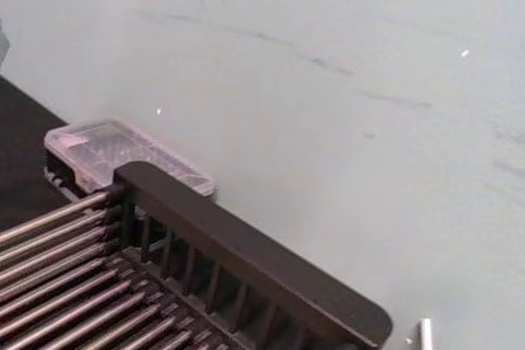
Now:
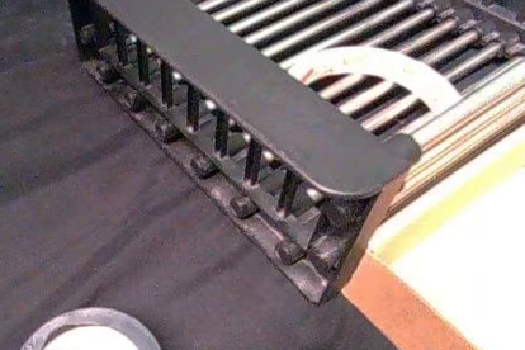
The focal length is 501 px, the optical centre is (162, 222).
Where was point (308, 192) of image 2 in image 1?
out of view
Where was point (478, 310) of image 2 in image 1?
out of view
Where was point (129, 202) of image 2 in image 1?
out of view
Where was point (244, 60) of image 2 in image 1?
out of view
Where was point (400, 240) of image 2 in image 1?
out of view
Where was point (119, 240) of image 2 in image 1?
out of view
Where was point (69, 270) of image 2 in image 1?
out of view
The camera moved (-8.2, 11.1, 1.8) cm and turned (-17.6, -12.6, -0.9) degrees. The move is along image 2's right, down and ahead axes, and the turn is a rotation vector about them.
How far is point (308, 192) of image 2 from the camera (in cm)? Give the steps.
In image 1: out of view, so can't triangulate
Depth by eye ≈ 23.5 cm
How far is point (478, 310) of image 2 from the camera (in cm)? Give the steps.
In image 1: out of view, so can't triangulate
Depth by eye ≈ 21.2 cm
